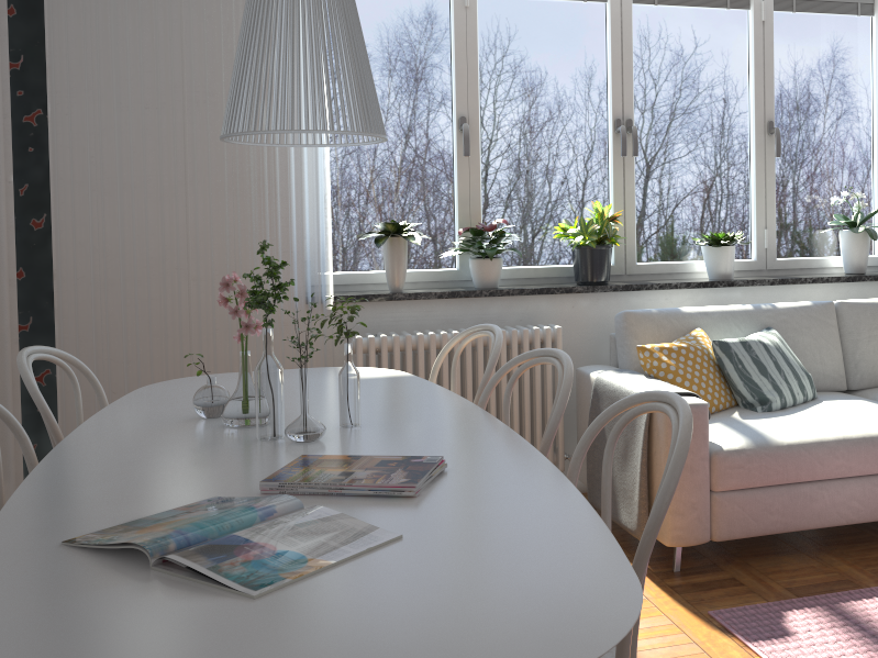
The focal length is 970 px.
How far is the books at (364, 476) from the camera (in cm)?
169.8
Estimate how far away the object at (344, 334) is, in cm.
217.5
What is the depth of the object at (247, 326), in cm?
220.8
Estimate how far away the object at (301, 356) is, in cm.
201.8
